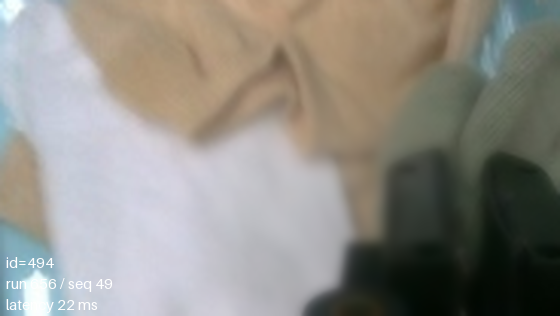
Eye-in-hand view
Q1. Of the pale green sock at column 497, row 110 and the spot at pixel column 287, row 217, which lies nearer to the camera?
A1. the pale green sock at column 497, row 110

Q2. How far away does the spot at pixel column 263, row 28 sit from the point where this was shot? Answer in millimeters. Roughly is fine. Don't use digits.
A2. one hundred ninety-eight millimetres

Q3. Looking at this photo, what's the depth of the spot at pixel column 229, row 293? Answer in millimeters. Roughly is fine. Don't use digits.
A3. one hundred eighty-one millimetres

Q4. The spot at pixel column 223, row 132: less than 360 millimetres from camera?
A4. yes

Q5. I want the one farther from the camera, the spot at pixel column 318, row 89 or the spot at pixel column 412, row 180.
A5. the spot at pixel column 318, row 89

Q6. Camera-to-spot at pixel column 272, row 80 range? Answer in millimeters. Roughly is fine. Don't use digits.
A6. one hundred eighty-nine millimetres

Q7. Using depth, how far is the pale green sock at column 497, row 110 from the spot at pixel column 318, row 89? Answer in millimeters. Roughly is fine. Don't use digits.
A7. eighty-eight millimetres

